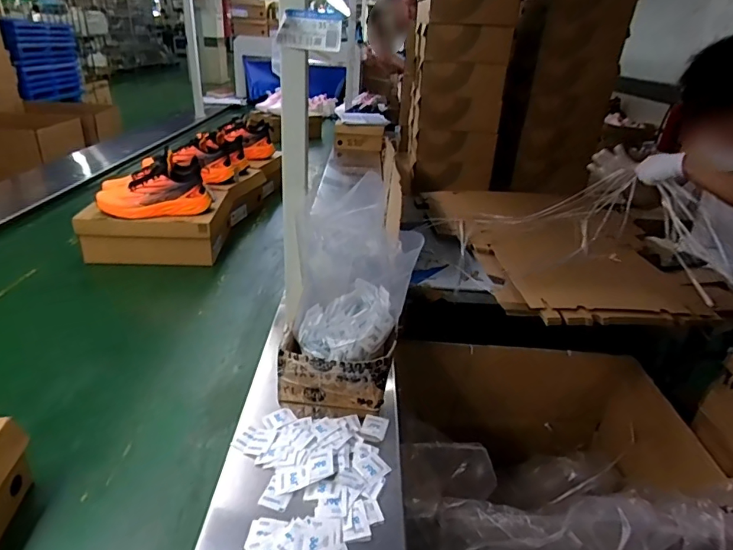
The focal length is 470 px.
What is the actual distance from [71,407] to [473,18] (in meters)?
1.573

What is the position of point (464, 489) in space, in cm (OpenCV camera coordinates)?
(18.2, 39.6, 87.4)

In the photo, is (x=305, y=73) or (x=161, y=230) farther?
(x=161, y=230)

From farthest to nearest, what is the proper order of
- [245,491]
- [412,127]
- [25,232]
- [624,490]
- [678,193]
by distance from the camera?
[412,127] → [25,232] → [678,193] → [624,490] → [245,491]

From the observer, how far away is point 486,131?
1712 mm

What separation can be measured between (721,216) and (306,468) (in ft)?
4.006

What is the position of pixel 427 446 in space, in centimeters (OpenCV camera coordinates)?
(11.3, 32.0, 88.2)

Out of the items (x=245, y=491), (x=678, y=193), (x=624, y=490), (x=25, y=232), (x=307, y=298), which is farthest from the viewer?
(x=25, y=232)

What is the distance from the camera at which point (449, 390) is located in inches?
46.32

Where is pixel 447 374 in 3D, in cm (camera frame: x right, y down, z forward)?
(19.8, 24.4, 116.1)

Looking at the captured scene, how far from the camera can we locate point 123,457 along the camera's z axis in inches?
25.99

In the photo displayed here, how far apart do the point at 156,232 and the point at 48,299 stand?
10.45 inches

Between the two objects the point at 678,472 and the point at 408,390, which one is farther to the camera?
the point at 408,390

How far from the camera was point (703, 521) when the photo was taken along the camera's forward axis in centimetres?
72.0

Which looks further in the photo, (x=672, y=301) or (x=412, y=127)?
(x=412, y=127)

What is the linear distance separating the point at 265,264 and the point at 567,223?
2.589ft

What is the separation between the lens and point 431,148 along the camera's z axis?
1762 millimetres

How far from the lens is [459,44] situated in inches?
63.77

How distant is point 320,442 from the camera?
64.7 cm

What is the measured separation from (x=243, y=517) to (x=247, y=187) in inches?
42.39

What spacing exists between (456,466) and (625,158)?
0.939 meters

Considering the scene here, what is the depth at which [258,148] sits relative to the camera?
1.668 metres

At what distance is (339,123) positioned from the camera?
90.34 inches
